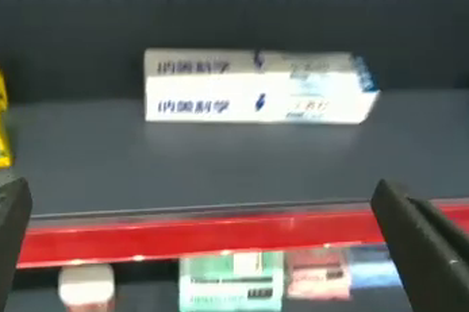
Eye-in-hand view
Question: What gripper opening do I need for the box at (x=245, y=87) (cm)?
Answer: Just about 7 centimetres.

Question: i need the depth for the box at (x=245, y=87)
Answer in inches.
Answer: That's 16 inches.

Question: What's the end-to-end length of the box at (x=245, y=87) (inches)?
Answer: About 8 inches, I think.

